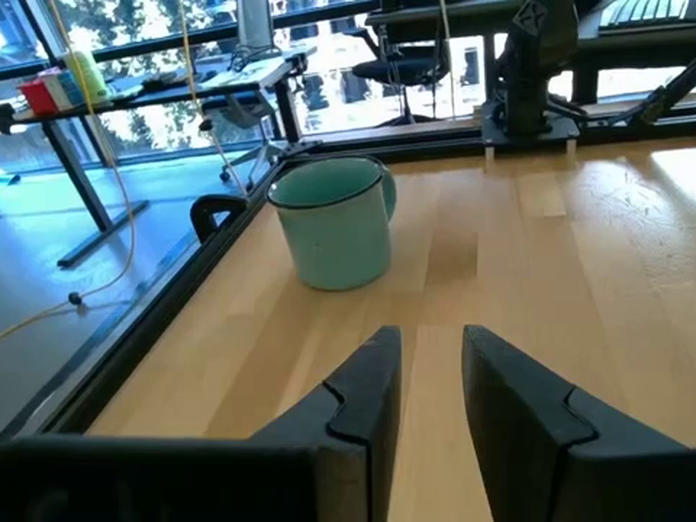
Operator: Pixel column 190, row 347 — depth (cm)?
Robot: 41.4cm
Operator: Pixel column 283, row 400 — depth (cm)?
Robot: 33.8cm
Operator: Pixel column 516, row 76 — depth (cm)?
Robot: 59.1cm
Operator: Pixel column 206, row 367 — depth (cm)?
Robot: 38.5cm
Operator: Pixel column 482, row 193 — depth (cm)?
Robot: 55.9cm
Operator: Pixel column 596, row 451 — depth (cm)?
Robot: 5.3cm
